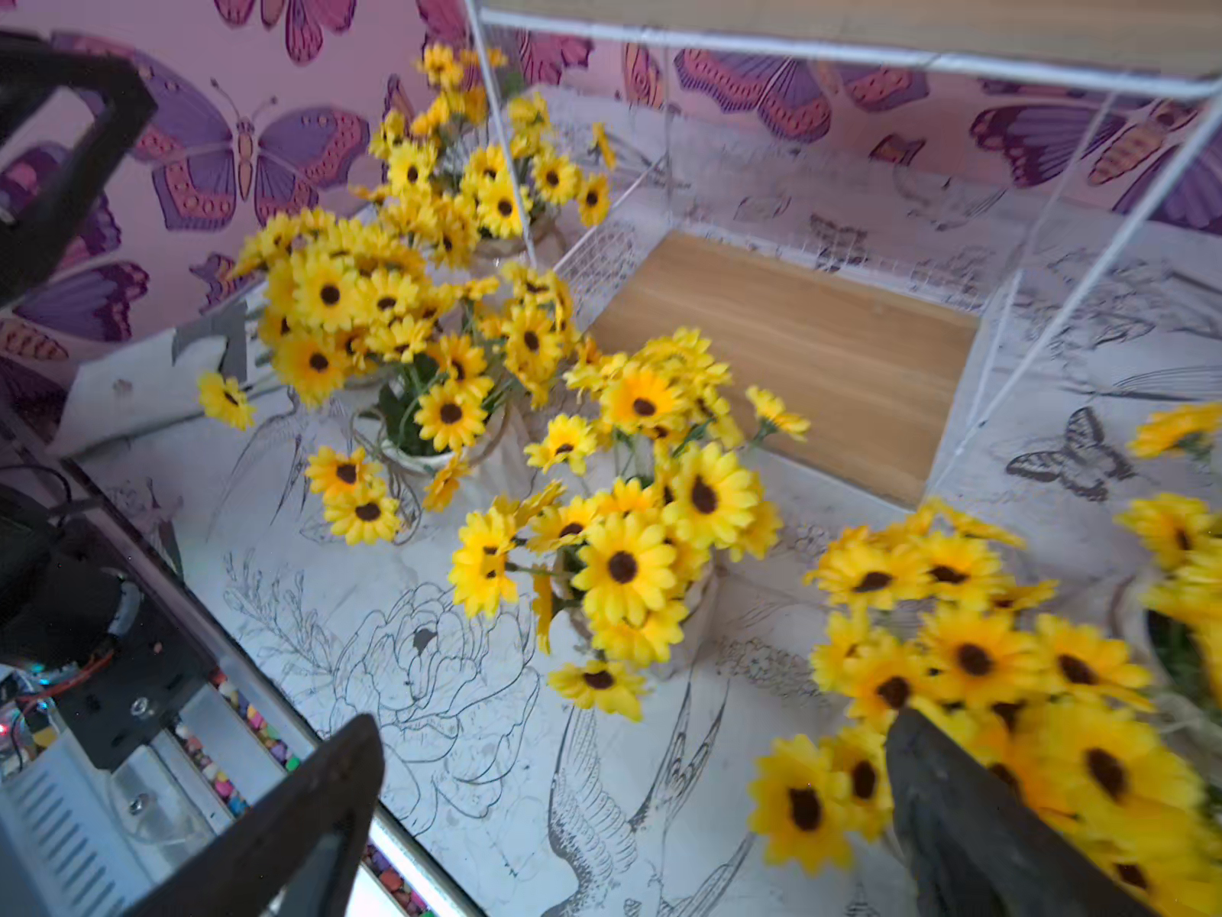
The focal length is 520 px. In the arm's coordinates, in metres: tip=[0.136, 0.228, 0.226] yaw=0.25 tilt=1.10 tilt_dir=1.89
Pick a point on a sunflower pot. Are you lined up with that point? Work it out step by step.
Sunflower pot: pixel (1194, 733)
Where the gripper would land if it went straight down: (690, 814)
Gap right in the picture ≈ 0.209 m
Gap up in the picture ≈ 0.023 m
Picture right, in the arm's axes = (cos(yaw), sin(yaw)) = (cos(0.25), sin(0.25)) = (0.969, 0.247)
Picture up, in the arm's axes = (-sin(yaw), cos(yaw)) = (-0.247, 0.969)
Move = gap right × picture right + gap up × picture up = 0.209 × (0.969, 0.247) + 0.023 × (-0.247, 0.969) = (0.197, 0.074) m
Goal = tip + move = (0.136, 0.228) + (0.197, 0.074) = (0.333, 0.302) m
Length of the move = √(0.197² + 0.074²) = 0.210 m
Lined up (within 0.02 m)? 0.210 ≥ 0.02, so no
